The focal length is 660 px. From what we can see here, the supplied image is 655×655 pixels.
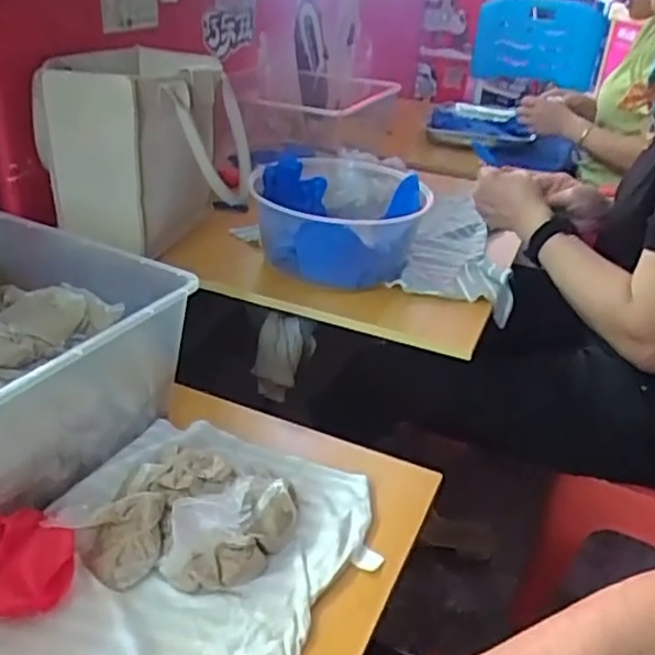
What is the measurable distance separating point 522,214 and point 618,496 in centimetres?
38.1

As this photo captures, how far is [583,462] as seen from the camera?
3.359 feet

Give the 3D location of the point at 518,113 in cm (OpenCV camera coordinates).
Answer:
(44.3, -49.6, 154.2)

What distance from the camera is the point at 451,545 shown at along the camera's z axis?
1.147 metres

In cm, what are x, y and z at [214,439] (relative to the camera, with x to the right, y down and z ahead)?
(-10.5, 10.4, 61.8)

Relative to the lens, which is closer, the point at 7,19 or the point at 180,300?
the point at 180,300

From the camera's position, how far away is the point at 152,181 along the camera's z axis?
807mm

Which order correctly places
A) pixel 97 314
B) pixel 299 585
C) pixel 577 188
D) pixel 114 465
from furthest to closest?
pixel 577 188 → pixel 97 314 → pixel 114 465 → pixel 299 585

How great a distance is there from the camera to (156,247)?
841mm

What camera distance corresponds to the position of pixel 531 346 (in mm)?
958

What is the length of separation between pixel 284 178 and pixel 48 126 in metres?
0.291

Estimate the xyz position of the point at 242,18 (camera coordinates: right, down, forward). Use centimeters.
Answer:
(-15.9, -57.7, 123.8)

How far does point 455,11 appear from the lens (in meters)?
2.352

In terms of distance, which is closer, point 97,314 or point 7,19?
point 97,314

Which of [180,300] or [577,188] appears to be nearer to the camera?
[180,300]

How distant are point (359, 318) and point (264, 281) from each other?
0.132 metres

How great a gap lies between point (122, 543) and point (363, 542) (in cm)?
18.3

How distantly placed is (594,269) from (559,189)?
237mm

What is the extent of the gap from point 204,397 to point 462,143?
1.072 m

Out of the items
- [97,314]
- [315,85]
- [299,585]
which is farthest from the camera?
[315,85]

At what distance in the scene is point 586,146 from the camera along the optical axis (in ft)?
4.723

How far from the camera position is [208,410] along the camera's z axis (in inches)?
25.82

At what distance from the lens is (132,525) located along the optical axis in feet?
1.621
